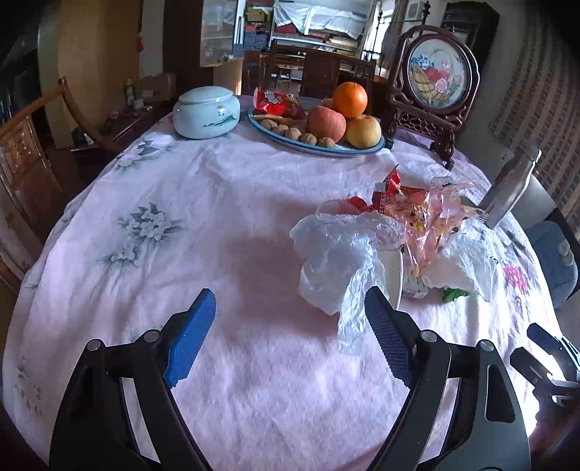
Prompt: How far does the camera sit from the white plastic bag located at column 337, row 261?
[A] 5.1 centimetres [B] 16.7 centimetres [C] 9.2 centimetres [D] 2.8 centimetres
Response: [B]

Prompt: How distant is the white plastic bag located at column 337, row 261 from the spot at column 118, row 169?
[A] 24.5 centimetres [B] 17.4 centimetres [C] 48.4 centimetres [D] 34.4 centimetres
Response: [D]

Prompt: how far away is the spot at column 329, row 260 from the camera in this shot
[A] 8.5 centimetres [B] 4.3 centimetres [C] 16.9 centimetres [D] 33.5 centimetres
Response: [C]

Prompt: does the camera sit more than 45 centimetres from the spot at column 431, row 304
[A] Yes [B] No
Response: [B]

